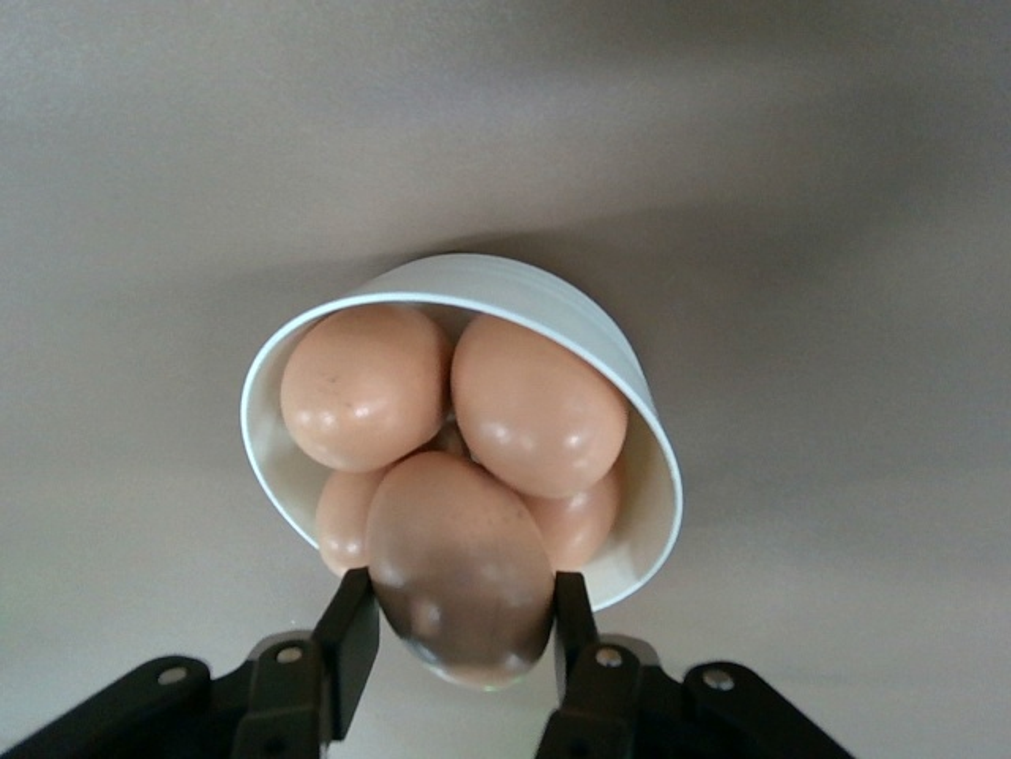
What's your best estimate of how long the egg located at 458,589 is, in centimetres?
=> Around 5.6 centimetres.
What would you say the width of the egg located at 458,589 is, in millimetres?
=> Around 40 millimetres.
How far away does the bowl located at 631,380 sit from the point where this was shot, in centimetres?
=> Around 14.7 centimetres.
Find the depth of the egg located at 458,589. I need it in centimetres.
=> Around 13.5 centimetres.
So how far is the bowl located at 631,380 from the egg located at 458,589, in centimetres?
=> Around 6.2 centimetres.
